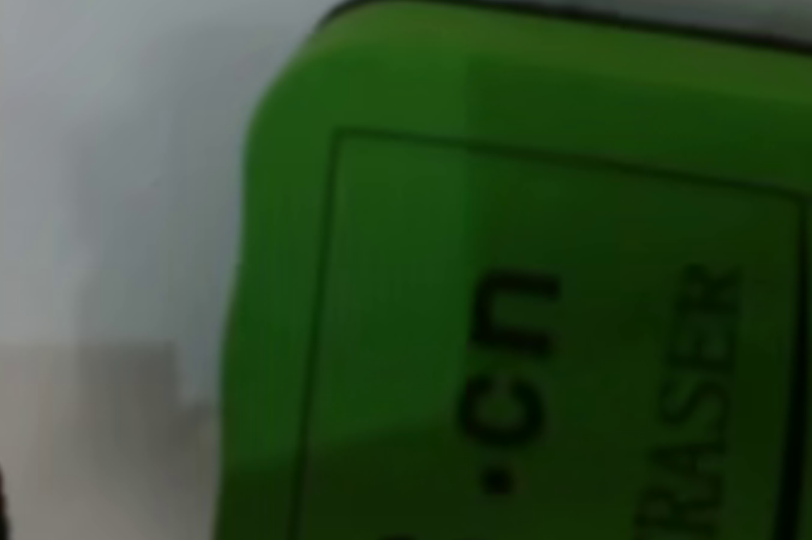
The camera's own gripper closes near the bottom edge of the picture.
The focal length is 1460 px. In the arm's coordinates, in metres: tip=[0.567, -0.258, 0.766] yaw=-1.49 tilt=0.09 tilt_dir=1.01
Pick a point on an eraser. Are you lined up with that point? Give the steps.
Eraser: at (611, 390)
Where the gripper would land: (502, 502)
Offset right in the image ≈ 0.009 m
Offset up in the image ≈ 0.010 m
Image right, in the arm's axes = (cos(yaw), sin(yaw)) = (cos(-1.49), sin(-1.49)) = (0.081, -0.997)
Image up, in the arm's axes = (-sin(yaw), cos(yaw)) = (0.997, 0.081)
Move = offset right × image right + offset up × image up = 0.009 × (0.081, -0.997) + 0.010 × (0.997, 0.081) = (0.011, -0.008) m
Goal = tip + move = (0.567, -0.258) + (0.011, -0.008) = (0.578, -0.266) m
Length of the move = √(0.011² + (-0.008)²) = 0.014 m
Lined up (within 0.02 m)? 0.014 < 0.02, so yes
